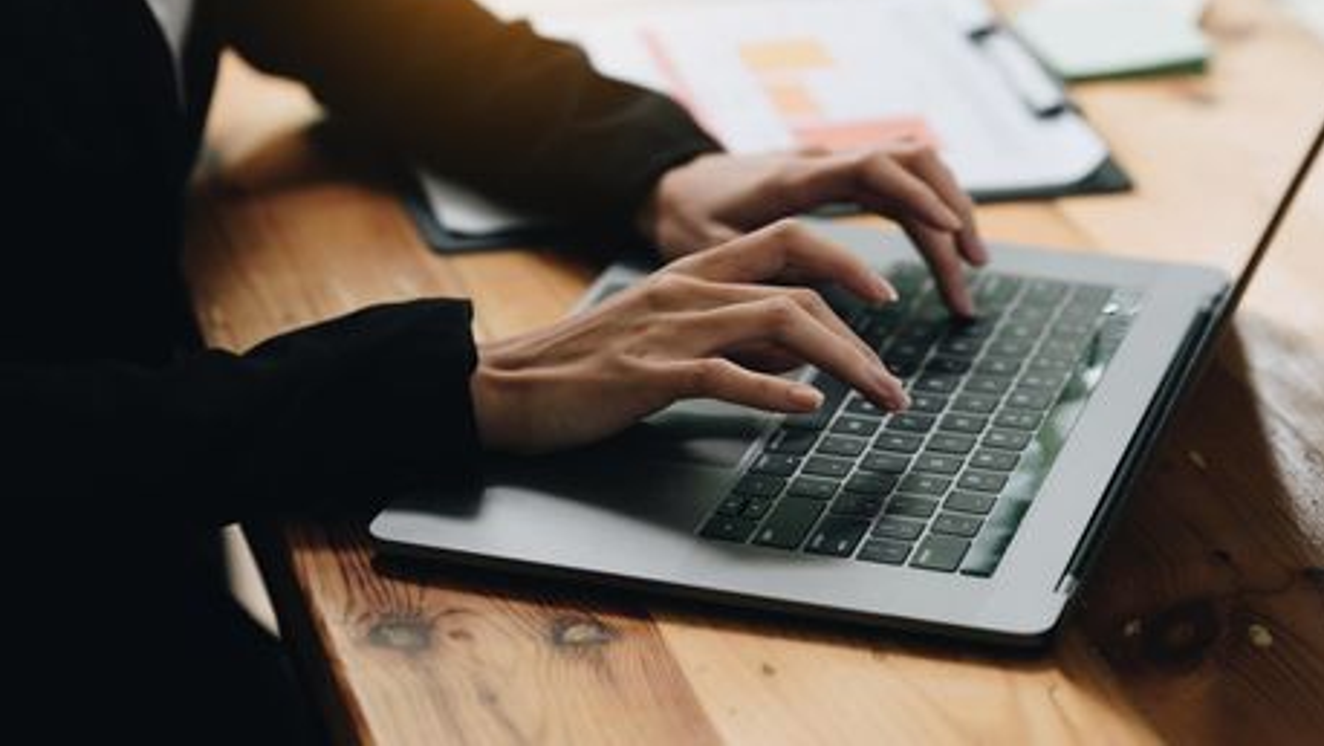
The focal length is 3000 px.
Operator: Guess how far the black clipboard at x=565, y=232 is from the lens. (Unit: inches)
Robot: Estimated at 47.2 in.
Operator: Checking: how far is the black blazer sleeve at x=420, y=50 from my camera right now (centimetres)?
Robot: 127.0 cm from the camera.
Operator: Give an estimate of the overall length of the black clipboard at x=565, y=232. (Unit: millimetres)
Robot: 288 mm, roughly.
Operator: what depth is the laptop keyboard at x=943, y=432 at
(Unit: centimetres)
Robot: That's 101.8 cm.
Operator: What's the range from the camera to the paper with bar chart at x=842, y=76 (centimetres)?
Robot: 131.2 cm.
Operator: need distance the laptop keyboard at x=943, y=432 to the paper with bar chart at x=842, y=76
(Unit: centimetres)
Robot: Roughly 32.6 cm.
